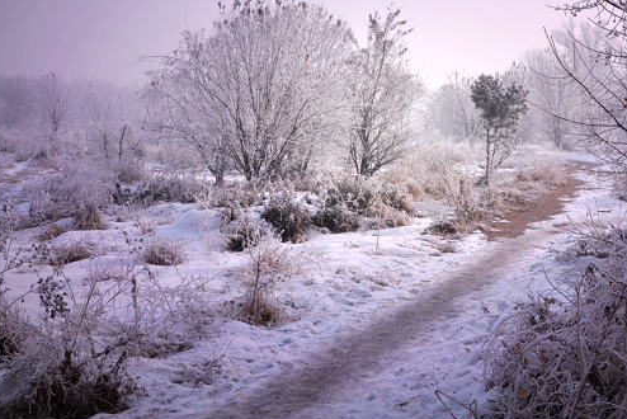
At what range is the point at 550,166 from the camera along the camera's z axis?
9.13 metres

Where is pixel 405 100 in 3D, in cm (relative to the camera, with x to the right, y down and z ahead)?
(206, -243, 1053)

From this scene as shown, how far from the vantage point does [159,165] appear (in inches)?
268

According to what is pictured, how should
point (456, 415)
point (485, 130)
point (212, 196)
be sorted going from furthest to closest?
point (485, 130) → point (212, 196) → point (456, 415)

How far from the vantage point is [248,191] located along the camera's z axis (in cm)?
695

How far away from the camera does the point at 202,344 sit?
152 inches

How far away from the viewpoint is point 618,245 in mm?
2452

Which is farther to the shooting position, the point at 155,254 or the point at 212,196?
the point at 212,196

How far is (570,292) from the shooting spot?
10.6ft

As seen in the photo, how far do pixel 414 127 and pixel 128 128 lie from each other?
649 centimetres

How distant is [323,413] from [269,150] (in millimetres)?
5042

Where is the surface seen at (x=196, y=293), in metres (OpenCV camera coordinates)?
(-0.87, 0.62, 4.16)

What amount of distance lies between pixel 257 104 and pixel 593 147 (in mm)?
5448

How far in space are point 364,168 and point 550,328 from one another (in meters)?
7.33

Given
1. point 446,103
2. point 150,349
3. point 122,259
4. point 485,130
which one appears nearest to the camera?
point 150,349

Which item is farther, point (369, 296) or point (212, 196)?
point (212, 196)

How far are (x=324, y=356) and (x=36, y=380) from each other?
66.7 inches

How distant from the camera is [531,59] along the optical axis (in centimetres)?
425

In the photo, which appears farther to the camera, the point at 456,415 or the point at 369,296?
the point at 369,296

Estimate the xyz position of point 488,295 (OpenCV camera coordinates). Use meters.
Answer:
(1.64, 0.78, 4.54)

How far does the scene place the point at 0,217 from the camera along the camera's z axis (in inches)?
158

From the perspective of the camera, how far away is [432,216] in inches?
326

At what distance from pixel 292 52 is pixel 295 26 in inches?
30.3
